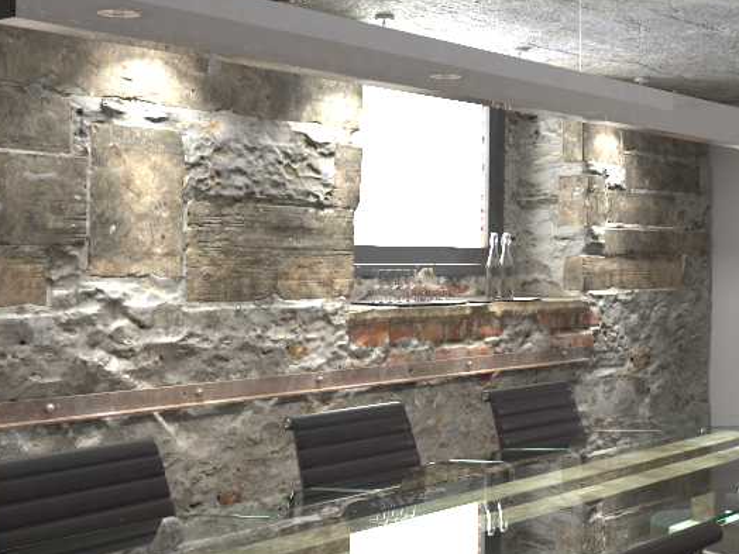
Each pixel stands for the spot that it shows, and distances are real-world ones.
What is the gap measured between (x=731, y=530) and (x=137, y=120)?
7.18ft

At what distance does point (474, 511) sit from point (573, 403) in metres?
1.65

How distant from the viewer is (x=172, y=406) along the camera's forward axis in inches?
158

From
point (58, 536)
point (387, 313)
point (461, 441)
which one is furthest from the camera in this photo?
point (461, 441)

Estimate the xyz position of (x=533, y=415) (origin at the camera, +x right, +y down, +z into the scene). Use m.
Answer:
(0.55, 0.46, 4.20)

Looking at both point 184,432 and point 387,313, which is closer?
point 184,432

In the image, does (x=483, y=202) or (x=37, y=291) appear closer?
(x=37, y=291)

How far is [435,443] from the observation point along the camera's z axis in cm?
511

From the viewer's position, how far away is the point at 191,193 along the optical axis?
13.6 ft

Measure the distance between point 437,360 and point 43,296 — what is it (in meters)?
1.85

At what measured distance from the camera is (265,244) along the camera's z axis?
438 cm

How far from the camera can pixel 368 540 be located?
2.53 m

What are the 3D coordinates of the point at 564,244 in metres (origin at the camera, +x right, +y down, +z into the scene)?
(0.95, -0.16, 6.04)

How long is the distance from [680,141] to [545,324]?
5.37ft

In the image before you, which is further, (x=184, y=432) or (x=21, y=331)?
(x=184, y=432)

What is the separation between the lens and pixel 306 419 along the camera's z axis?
136 inches

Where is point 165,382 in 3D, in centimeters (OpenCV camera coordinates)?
(-65, 34, 408)

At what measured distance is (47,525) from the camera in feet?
8.98

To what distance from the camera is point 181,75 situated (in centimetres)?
408

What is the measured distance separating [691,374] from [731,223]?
0.87 meters

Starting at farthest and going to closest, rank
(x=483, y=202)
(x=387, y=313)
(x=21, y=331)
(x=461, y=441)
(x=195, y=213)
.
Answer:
(x=483, y=202)
(x=461, y=441)
(x=387, y=313)
(x=195, y=213)
(x=21, y=331)

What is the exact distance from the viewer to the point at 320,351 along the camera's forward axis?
181 inches

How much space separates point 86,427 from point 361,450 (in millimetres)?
877
